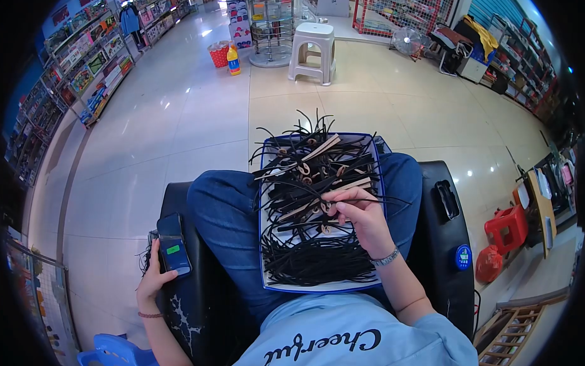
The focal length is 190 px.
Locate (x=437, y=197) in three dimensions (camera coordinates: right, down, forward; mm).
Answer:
(396, 39, 419)

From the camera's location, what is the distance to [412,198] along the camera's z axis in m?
0.401

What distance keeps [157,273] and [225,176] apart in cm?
28.1

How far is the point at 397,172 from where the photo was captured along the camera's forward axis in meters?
0.410

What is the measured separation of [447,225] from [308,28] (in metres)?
1.535

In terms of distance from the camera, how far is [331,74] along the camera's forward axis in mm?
1388

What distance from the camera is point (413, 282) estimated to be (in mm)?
301

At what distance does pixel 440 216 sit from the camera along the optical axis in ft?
1.326

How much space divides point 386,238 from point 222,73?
2.129 metres

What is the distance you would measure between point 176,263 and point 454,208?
731 millimetres

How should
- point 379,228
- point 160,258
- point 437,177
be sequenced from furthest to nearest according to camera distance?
point 437,177 > point 160,258 > point 379,228

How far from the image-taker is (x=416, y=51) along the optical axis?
172.1 centimetres

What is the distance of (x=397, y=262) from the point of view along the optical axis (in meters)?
0.291

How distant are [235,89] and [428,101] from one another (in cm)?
193.8

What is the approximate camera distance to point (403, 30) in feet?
5.143

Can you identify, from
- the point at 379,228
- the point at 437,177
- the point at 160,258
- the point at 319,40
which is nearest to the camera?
the point at 379,228

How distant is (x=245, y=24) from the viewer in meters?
1.610

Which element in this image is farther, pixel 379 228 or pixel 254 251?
pixel 254 251

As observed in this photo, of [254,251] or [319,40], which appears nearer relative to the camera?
[254,251]

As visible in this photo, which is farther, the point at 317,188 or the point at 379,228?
the point at 317,188

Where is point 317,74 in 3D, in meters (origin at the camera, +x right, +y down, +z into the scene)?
(0.198, -0.864, 1.356)

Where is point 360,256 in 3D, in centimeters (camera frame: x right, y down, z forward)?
(15.9, 17.2, 40.9)

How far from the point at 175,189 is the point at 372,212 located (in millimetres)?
500
